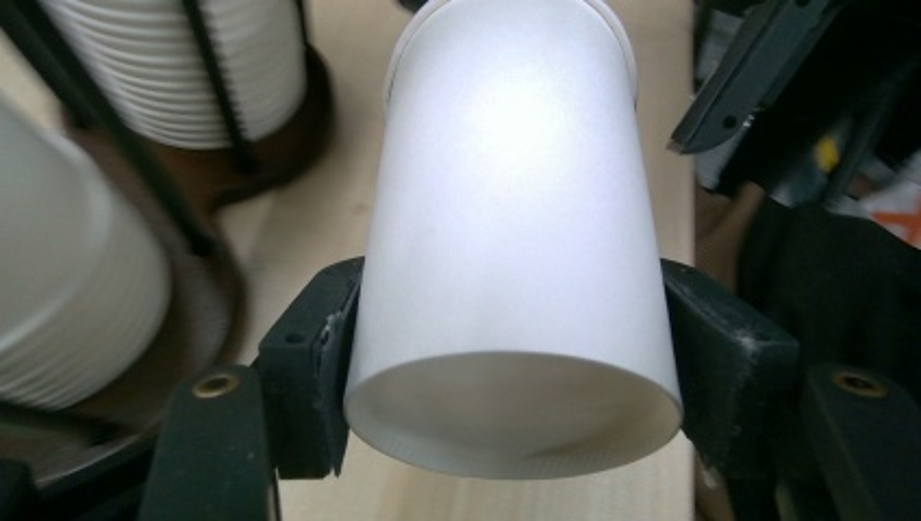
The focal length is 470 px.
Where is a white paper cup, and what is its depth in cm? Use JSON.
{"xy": [513, 380], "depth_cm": 6.5}
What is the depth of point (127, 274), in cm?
13.2
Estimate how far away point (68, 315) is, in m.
0.114
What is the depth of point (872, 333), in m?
0.251
